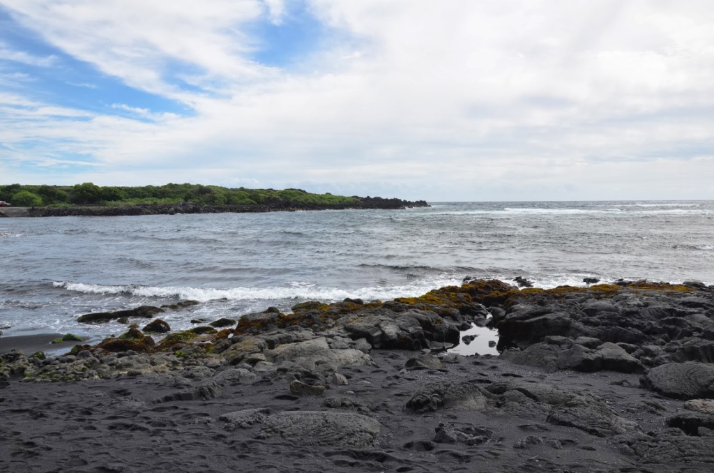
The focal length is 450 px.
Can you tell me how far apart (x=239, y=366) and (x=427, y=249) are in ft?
74.6

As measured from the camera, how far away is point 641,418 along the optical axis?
6.02 meters

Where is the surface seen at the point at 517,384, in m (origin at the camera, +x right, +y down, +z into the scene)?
(2.50, 2.31, 7.05)

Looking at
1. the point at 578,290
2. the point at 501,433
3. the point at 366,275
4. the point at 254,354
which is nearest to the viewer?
the point at 501,433

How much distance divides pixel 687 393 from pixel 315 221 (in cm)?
6245

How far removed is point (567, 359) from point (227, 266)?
18.2 meters

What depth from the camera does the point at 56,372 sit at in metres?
8.42

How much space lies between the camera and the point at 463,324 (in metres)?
12.4

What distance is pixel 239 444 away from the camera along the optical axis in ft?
17.4

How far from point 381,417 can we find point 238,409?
2.08 metres

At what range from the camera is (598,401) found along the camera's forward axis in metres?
6.41

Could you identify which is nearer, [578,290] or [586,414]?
[586,414]

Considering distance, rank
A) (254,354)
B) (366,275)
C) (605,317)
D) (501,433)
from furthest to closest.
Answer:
(366,275) → (605,317) → (254,354) → (501,433)

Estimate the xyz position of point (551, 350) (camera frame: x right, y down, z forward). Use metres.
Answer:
(3.98, 2.33, 9.20)

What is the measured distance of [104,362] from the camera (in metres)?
9.24

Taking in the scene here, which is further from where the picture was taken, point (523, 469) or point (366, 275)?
point (366, 275)

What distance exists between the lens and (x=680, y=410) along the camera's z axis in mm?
6230

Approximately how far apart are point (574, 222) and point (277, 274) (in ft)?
154

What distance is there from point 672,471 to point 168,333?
1167 centimetres

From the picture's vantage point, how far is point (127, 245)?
33.0m

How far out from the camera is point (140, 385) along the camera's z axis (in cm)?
779

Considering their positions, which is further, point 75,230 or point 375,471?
point 75,230

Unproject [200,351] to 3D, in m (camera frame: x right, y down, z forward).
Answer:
(-3.56, 2.61, 10.27)
